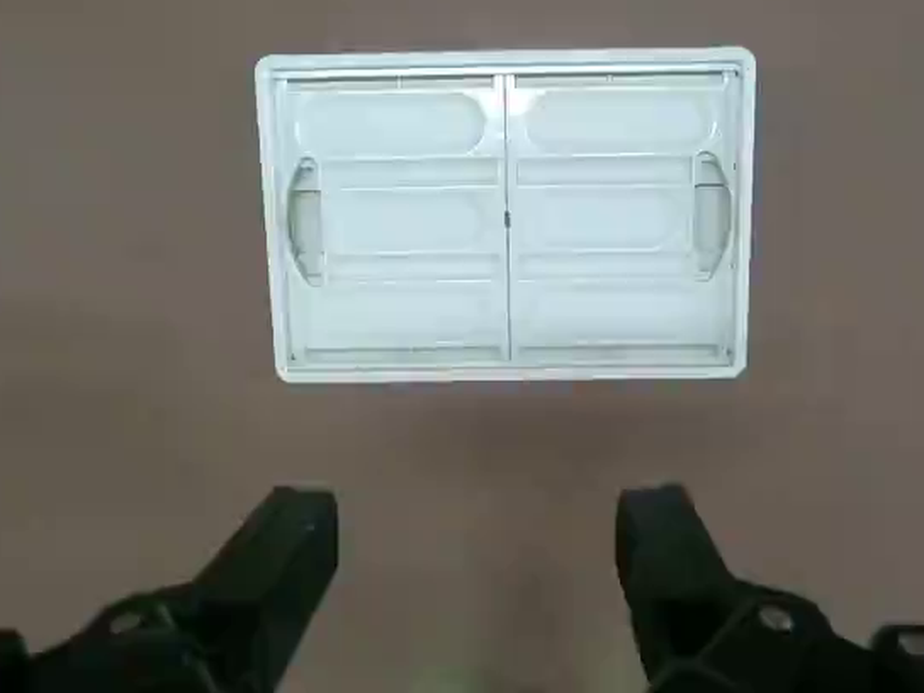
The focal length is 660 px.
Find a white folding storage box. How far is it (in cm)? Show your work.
Position in the image: (486, 216)
Edge pixels: (265, 218), (749, 211)
Size in pixels = sqrt((749 - 265)^2 + (218 - 211)^2) = 484 px
Physical size: about 41.8 cm
Distance = focal length * physical size / size in pixels = 660 * 41.8 / 484 = 57.0 cm
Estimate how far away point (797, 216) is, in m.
0.600
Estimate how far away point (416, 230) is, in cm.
57.5
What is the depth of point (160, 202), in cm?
60.4
